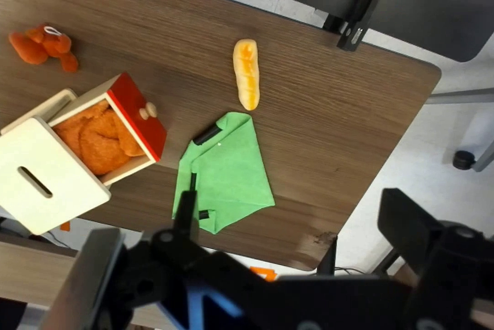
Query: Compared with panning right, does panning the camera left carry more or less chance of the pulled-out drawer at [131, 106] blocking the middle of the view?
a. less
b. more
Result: b.
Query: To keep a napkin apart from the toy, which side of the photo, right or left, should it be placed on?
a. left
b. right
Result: b.
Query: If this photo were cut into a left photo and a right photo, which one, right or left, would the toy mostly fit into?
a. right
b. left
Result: b.
